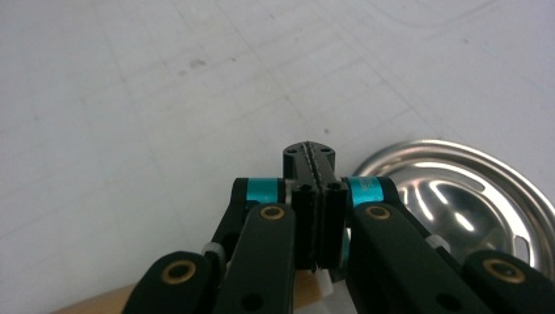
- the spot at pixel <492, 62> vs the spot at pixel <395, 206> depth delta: 0.070 metres
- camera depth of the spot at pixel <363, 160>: 0.122 metres
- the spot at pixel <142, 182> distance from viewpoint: 0.128 metres
